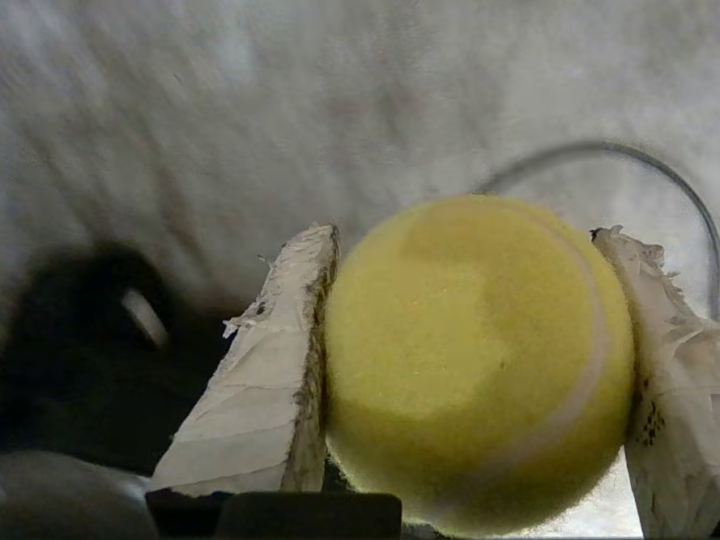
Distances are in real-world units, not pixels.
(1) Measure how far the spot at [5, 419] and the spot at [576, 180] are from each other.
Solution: 41.6cm.
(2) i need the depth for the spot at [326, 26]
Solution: 37.7cm.
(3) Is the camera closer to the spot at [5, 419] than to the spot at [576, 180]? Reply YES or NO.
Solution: YES.
